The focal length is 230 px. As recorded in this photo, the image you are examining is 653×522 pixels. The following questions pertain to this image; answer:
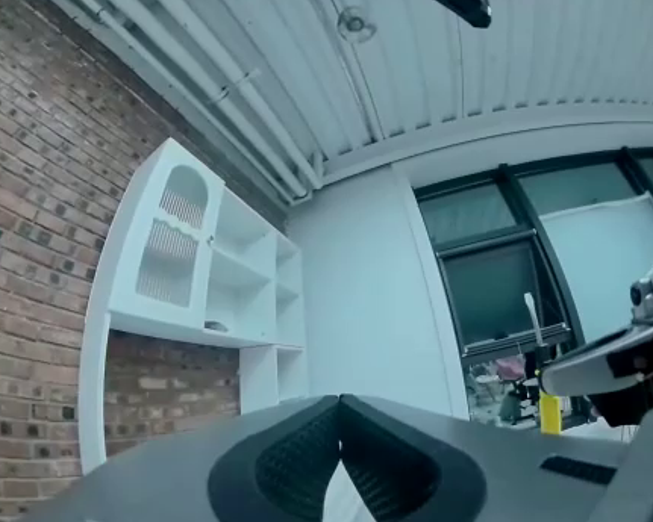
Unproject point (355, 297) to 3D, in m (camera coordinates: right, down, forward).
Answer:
(0.192, 0.242, 1.502)

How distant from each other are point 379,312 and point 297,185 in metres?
1.142

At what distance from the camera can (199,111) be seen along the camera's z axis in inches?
44.70

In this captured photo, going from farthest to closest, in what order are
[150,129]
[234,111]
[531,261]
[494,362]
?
[531,261] → [494,362] → [234,111] → [150,129]

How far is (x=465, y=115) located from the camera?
162.6 cm

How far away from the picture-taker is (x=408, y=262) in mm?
1479

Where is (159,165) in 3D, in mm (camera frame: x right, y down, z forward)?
(-545, -325, 650)

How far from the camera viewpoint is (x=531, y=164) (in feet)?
5.507

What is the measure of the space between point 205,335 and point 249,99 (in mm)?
1230

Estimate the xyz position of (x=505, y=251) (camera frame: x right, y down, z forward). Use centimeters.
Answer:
(146.3, -11.3, 158.3)

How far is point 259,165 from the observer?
5.162 feet

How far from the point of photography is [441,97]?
151.1 cm

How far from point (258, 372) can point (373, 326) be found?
2.476 feet

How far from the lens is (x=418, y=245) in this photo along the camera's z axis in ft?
4.912

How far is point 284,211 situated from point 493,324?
6.484ft

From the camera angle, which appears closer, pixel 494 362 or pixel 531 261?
pixel 494 362

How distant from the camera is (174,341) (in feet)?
2.714

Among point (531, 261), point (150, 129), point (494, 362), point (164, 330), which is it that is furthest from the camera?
point (531, 261)

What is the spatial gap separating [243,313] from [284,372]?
1.363 ft

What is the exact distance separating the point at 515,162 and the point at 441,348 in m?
1.927

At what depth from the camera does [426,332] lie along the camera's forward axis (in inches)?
49.17

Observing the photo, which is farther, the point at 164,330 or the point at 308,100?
the point at 308,100
